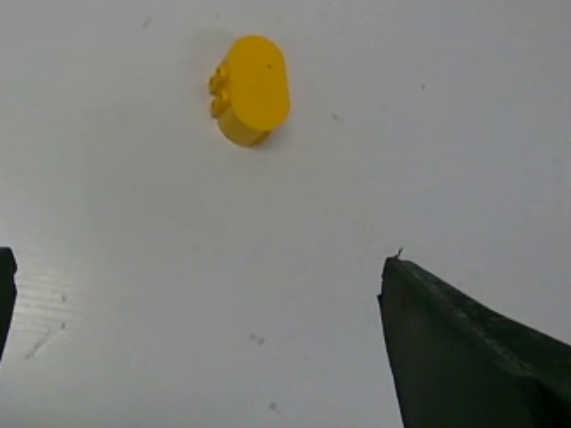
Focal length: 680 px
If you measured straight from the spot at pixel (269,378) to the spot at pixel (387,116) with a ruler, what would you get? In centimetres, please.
19.9
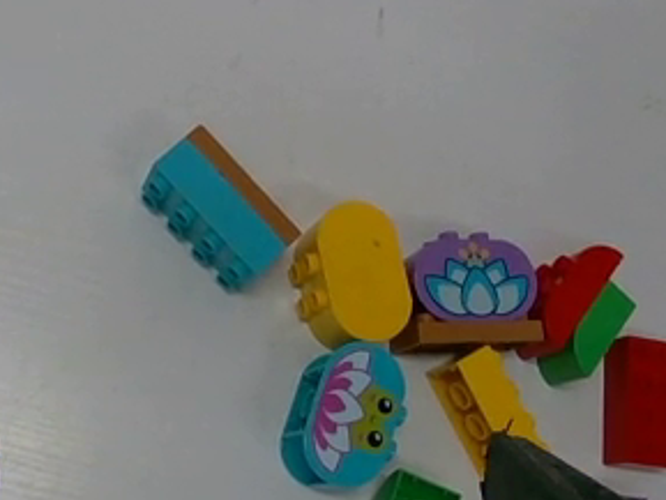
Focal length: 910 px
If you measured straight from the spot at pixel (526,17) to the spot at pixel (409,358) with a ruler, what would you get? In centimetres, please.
20.2
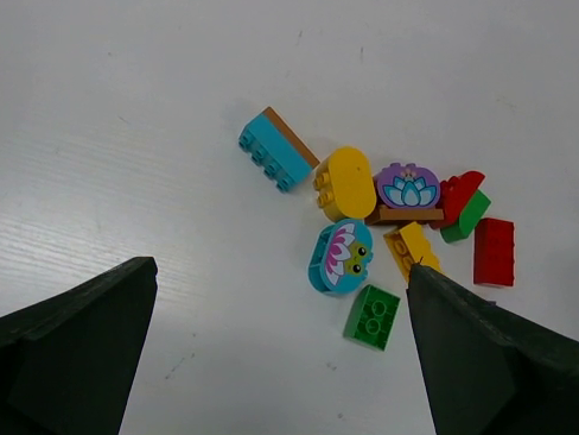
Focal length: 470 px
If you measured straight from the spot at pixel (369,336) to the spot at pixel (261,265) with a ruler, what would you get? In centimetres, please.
10.9
